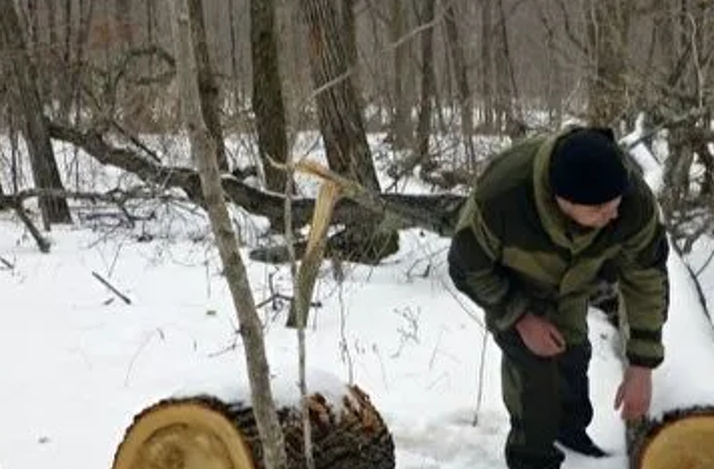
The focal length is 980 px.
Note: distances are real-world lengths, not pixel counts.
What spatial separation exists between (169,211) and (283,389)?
5908 millimetres

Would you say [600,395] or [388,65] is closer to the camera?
[600,395]

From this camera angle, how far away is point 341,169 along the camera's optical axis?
737 cm

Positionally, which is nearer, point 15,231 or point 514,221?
point 514,221

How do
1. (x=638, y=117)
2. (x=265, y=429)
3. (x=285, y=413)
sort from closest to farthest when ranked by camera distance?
1. (x=265, y=429)
2. (x=285, y=413)
3. (x=638, y=117)

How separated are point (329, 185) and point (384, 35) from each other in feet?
62.7

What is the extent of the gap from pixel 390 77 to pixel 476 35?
2.07 meters

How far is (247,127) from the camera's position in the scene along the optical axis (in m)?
9.41

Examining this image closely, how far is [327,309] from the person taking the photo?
19.7 feet

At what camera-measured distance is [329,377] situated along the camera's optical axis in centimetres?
332

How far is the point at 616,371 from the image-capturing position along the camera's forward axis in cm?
468

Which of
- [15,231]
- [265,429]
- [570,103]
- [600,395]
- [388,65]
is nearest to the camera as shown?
[265,429]

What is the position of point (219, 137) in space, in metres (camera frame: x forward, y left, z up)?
(8.05, 1.11, 0.79)

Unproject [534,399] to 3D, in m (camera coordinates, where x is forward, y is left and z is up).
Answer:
(3.31, -0.61, -0.56)

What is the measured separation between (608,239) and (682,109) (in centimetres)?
415

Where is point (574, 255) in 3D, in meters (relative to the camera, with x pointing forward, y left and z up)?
(3.22, -0.72, -0.07)

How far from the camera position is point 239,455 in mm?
2820

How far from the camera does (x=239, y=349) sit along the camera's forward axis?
17.4 ft

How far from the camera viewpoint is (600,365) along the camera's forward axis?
4726 mm

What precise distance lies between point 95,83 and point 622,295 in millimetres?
11101

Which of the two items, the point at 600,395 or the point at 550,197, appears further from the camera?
the point at 600,395

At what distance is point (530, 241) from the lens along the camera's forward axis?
3.17m

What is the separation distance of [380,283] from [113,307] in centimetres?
175
